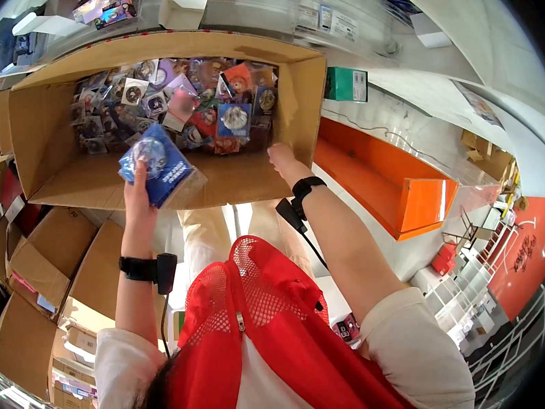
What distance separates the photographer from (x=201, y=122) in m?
0.599

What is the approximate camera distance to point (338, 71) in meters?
0.424

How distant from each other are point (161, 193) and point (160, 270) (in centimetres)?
12.5

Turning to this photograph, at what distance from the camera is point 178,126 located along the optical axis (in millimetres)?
593

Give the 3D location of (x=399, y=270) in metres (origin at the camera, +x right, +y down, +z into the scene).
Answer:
(1.625, 0.820, 2.215)

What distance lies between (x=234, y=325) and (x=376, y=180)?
64.8 centimetres

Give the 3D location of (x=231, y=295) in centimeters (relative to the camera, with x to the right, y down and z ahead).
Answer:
(-6.6, 15.1, 31.9)

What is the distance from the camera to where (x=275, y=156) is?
17.02 inches

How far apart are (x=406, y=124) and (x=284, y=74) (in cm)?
105.5

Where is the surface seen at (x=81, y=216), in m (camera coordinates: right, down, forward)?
(-1.097, 0.070, 0.836)

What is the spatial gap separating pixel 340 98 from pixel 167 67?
1.710 ft

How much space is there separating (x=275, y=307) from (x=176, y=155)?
0.870 feet

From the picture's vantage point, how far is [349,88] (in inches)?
18.11

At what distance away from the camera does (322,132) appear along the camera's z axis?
776 mm

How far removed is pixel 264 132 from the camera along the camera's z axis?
712 mm

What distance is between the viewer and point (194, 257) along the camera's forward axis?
1.847ft

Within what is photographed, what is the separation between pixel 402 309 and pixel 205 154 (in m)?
0.712

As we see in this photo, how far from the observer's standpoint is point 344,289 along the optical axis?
244 millimetres
